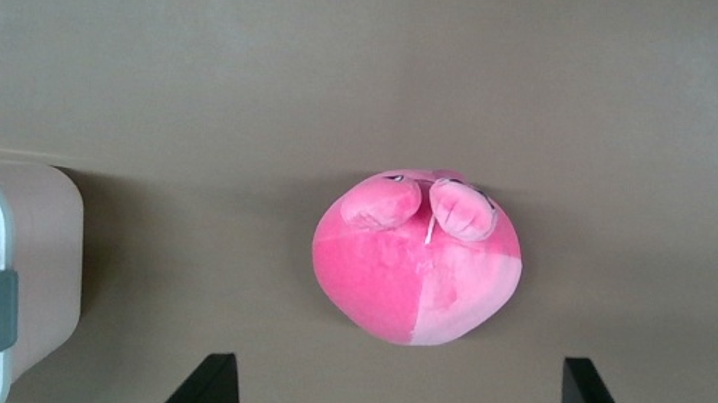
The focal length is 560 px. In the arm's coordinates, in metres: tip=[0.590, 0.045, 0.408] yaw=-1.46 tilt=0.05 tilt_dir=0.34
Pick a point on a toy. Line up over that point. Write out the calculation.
Toy: pixel (415, 253)
Going straight down, the gripper lands at: (429, 222)
Error right in the image ~ -0.012 m
Error up in the image ~ -0.024 m
Image right, in the arm's axes = (cos(yaw), sin(yaw)) = (cos(-1.46), sin(-1.46)) = (0.111, -0.994)
Image up, in the arm's axes = (-sin(yaw), cos(yaw)) = (0.994, 0.111)
Move = error right * image right + error up * image up = -0.012 * (0.111, -0.994) + (-0.024) * (0.994, 0.111) = (-0.025, 0.009) m
Goal = tip + move = (0.590, 0.045) + (-0.025, 0.009) = (0.565, 0.054) m
Length of the move = sqrt((-0.025)**2 + 0.009**2) = 0.027 m
Lined up already (within 0.02 m)? 0.027 >= 0.02, so no
